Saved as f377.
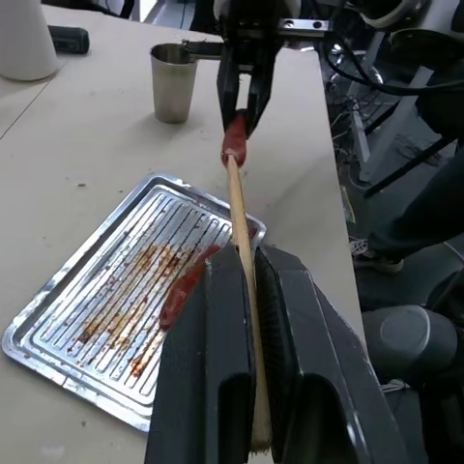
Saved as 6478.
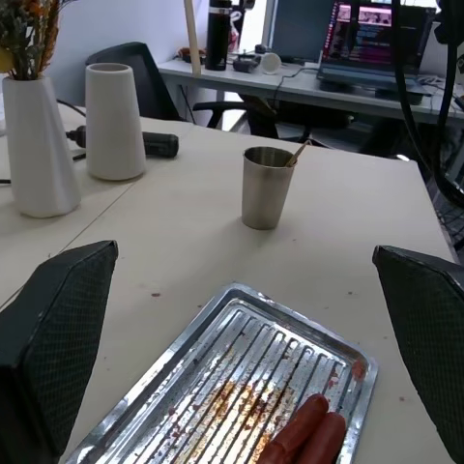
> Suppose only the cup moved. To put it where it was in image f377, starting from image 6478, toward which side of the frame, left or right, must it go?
left
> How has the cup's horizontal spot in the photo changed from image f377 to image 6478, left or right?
right
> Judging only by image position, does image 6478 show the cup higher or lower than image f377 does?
lower
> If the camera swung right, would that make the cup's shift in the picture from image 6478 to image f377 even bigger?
yes
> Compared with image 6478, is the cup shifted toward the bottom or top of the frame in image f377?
top
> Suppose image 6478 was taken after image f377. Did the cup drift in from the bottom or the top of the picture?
the top
